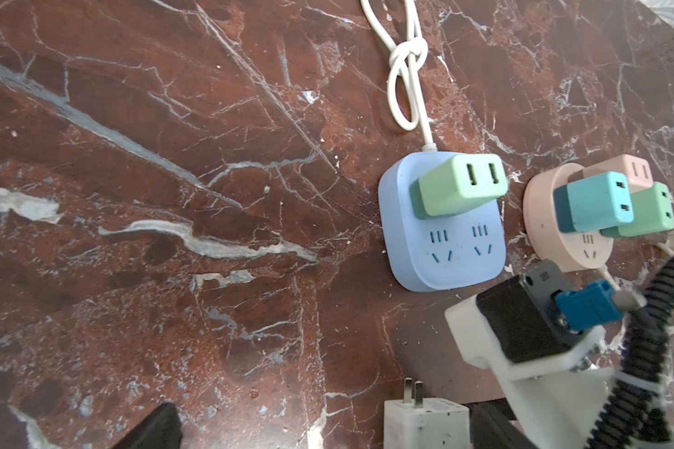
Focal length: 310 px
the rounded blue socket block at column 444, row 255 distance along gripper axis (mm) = 135
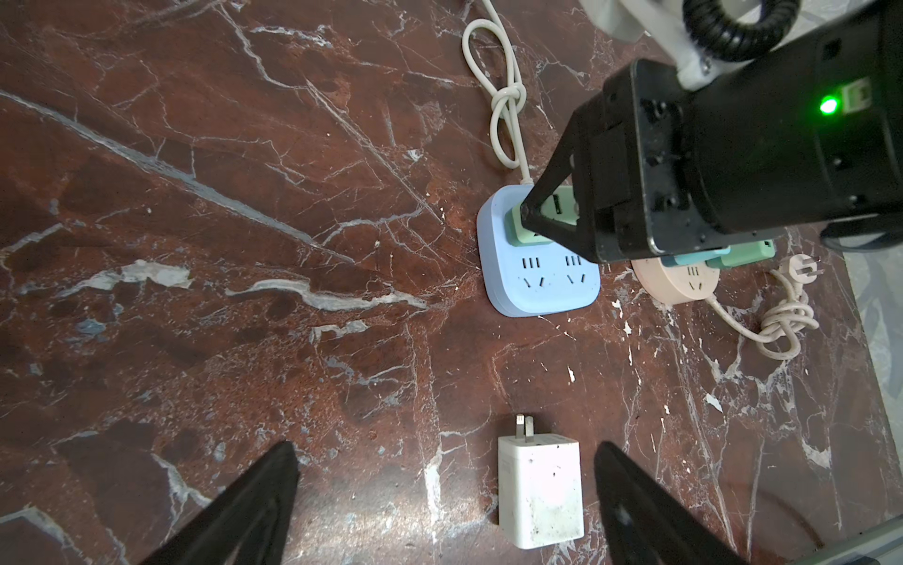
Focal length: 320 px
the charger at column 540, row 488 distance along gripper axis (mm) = 68
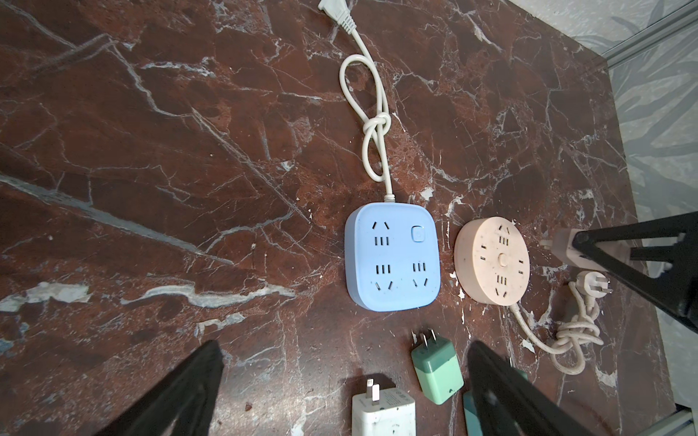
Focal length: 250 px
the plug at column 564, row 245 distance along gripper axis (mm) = 139
